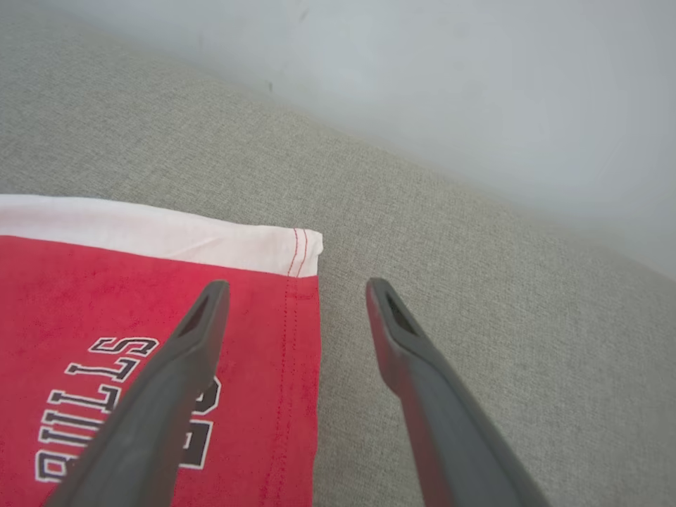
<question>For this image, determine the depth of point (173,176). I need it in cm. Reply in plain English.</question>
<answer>The scene depth at point (173,176) is 20.9 cm.</answer>
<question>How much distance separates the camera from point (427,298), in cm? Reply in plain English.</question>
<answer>The distance from the camera to point (427,298) is 20.8 cm.</answer>
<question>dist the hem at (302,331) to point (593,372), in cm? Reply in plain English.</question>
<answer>The distance of the hem at (302,331) from point (593,372) is about 18.1 cm.</answer>
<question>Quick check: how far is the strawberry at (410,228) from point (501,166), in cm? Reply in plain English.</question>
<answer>The camera can't see the strawberry from here.</answer>
